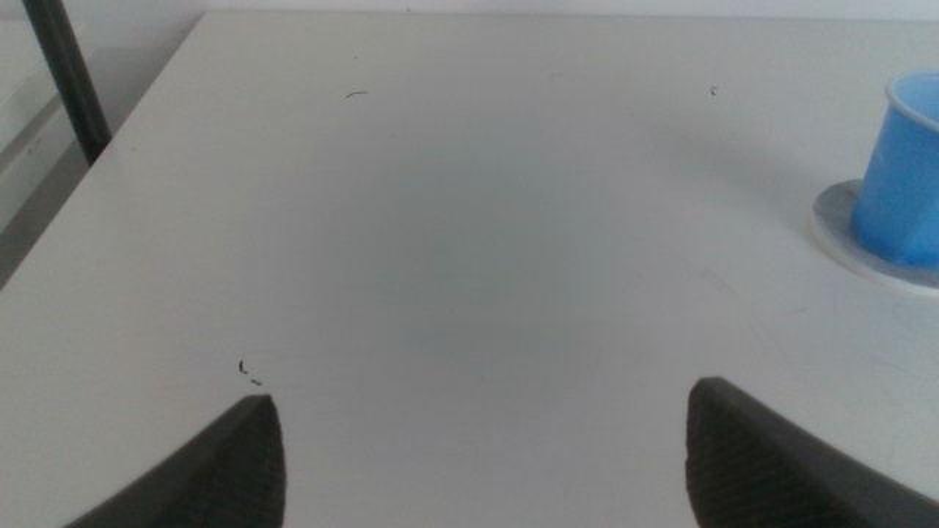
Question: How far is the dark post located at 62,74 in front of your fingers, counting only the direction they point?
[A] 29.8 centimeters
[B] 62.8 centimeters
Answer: A

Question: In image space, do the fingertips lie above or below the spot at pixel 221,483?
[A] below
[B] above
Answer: B

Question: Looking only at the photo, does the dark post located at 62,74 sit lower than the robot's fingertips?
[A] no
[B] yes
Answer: A

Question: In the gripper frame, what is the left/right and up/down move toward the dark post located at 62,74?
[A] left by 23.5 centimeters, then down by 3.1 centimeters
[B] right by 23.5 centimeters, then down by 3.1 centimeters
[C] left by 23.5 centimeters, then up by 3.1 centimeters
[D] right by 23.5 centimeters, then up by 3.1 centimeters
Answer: C

